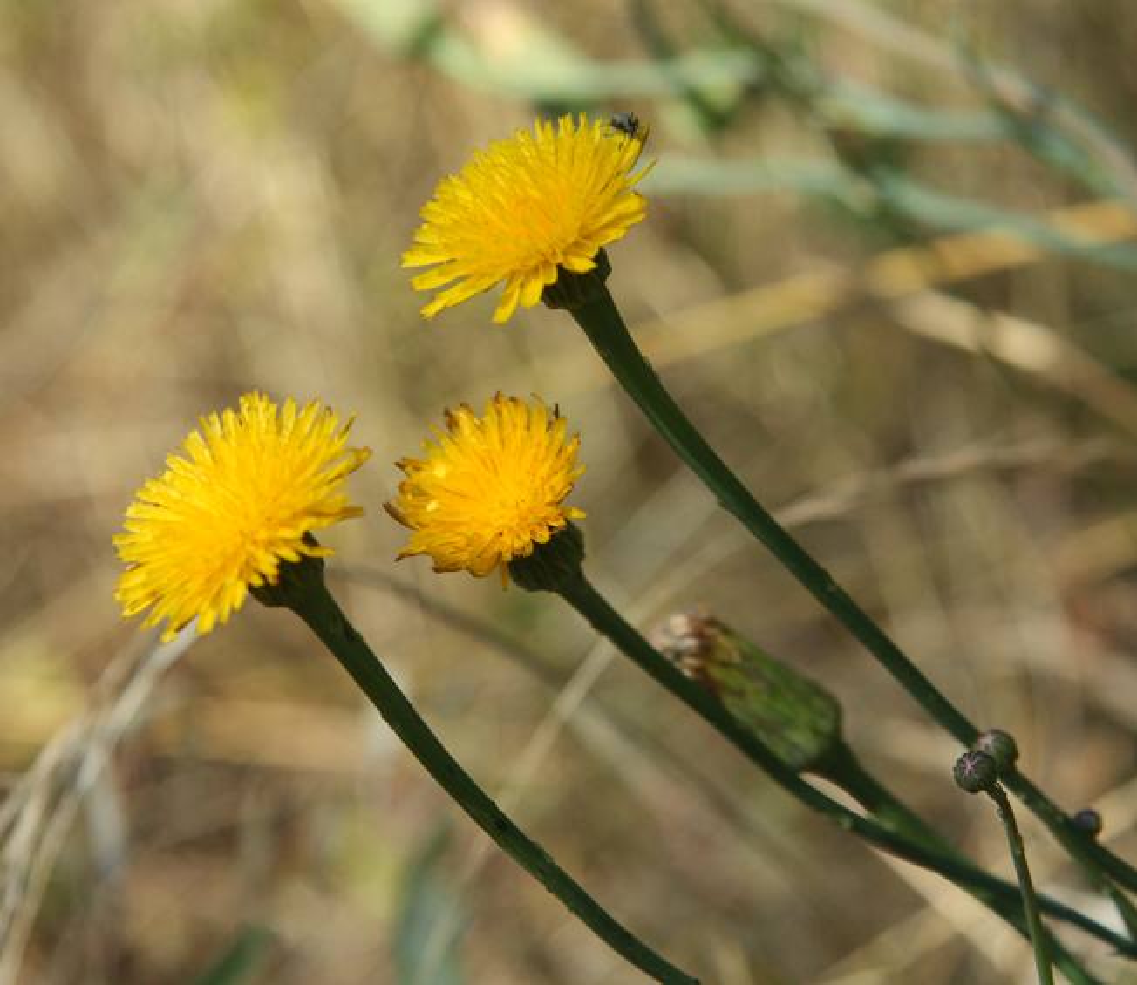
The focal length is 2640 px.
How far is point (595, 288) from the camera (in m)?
0.243
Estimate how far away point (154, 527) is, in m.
0.245
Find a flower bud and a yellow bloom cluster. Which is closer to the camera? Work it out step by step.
Flower bud: pixel (755, 689), depth ~ 28.2 cm
Yellow bloom cluster: pixel (529, 213), depth ~ 24.2 cm
Depths: 24.2 < 28.2
Closer to the camera: yellow bloom cluster
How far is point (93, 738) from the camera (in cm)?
35.2
